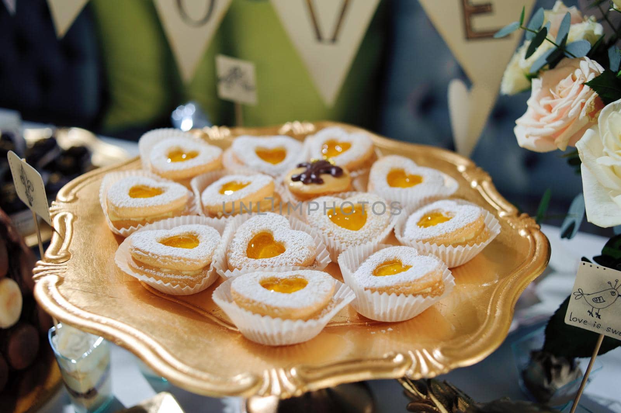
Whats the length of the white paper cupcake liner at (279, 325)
roughly 7.2 centimetres
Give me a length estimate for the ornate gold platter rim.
roughly 28.8 centimetres
